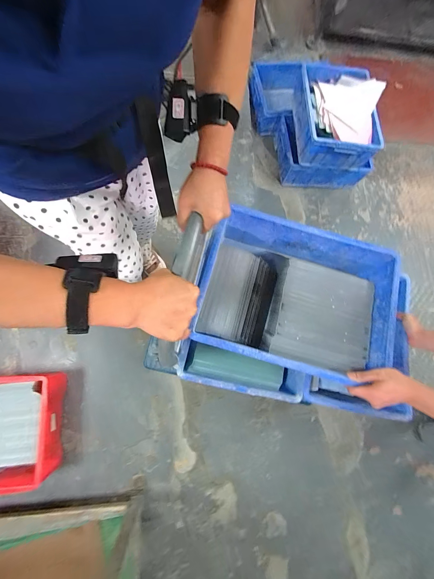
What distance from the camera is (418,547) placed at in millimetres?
1150

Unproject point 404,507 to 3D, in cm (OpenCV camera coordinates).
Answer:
(85.1, 99.1, 117.6)

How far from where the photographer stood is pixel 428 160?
1614 mm

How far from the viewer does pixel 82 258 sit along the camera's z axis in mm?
326

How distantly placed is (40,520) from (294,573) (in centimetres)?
94.3

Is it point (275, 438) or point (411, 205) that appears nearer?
point (275, 438)

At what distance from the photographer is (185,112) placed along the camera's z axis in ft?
1.155

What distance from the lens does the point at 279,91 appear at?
59.21 inches

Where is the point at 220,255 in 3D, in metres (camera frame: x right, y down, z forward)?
(0.009, -0.089, 0.679)

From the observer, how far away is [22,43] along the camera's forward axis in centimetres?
16.5

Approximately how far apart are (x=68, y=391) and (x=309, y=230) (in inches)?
41.93

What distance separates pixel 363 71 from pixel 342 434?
68.66 inches

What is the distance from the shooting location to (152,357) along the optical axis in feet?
3.151

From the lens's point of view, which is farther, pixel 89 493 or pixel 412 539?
pixel 412 539

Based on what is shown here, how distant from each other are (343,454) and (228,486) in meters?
0.541

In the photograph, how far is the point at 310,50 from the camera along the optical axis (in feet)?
5.640

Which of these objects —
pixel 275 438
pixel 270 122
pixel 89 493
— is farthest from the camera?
pixel 270 122

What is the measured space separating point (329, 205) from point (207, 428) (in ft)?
4.308

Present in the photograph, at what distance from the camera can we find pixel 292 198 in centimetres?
143.2

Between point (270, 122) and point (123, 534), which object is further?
point (270, 122)

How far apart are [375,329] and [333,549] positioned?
102.6 centimetres

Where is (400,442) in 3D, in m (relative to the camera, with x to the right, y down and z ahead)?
(0.868, 0.722, 1.222)

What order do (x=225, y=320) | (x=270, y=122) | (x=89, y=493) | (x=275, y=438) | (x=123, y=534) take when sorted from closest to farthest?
(x=225, y=320) < (x=123, y=534) < (x=89, y=493) < (x=275, y=438) < (x=270, y=122)
